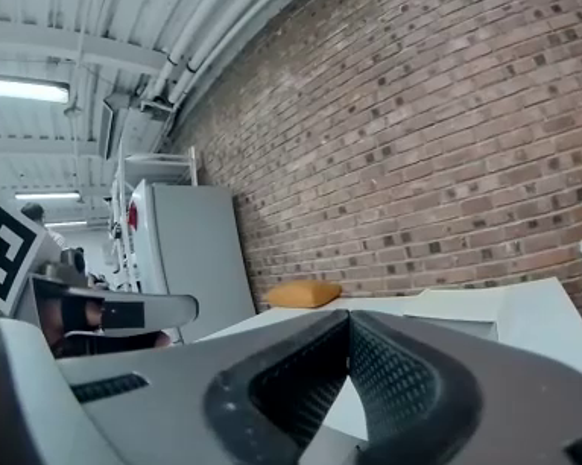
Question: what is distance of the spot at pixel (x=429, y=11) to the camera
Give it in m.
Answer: About 0.54 m.

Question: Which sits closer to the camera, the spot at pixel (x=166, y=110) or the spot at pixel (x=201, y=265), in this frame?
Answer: The spot at pixel (x=201, y=265).

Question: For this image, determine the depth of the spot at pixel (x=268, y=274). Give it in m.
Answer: About 1.47 m.

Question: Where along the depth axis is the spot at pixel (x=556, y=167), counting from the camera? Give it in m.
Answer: About 0.38 m.

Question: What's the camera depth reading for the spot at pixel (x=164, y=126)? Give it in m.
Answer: About 2.34 m.

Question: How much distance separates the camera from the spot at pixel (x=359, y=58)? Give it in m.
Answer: About 0.81 m.

